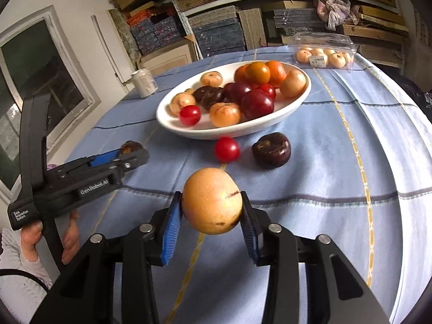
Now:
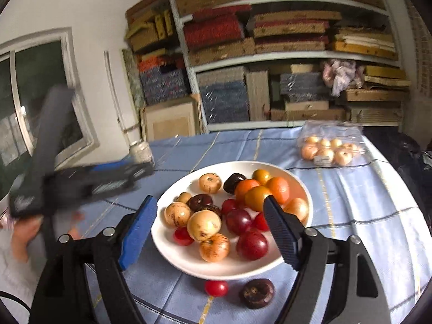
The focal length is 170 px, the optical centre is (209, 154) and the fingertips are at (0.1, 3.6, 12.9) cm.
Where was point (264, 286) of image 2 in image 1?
[277, 136]
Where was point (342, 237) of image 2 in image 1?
[347, 110]
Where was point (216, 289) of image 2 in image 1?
[227, 149]
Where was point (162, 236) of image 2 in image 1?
[170, 123]
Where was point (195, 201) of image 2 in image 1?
[198, 91]
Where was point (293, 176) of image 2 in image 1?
[289, 63]
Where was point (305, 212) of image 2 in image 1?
[304, 80]
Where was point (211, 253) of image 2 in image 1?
[218, 112]
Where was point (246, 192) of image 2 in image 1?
[245, 70]
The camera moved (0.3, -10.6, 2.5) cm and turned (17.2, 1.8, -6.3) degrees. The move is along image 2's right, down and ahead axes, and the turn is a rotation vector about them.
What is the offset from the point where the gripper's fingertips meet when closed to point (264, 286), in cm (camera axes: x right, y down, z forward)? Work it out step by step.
Same point in image 1: (277, 136)
Lens distortion: too large to triangulate
Depth by eye ≈ 13.7 cm
Right of the camera ≈ 6.1 cm
Down from the camera ≈ 14.5 cm
From the fingertips = (right, down, depth) - fingertips = (6.1, 14.5, 13.7) - (0.1, 3.6, 12.9) = (6.0, 10.9, 0.8) cm
Between the fingers? no
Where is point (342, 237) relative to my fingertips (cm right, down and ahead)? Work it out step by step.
Same point in image 1: (347, 110)
Lens distortion: too large to triangulate
Depth by eye ≈ 16.8 cm
Right of the camera ≈ 19.5 cm
Down from the camera ≈ 12.2 cm
From the fingertips = (right, down, depth) - fingertips = (19.5, 12.2, 16.8) - (0.1, 3.6, 12.9) = (19.4, 8.6, 3.9) cm
Between the fingers? no
